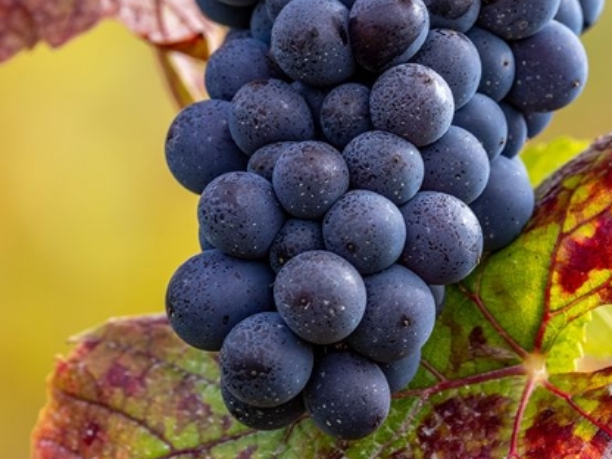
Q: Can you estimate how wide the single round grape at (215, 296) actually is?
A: roughly 1.6 cm
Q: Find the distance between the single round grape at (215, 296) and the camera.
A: roughly 24.4 cm
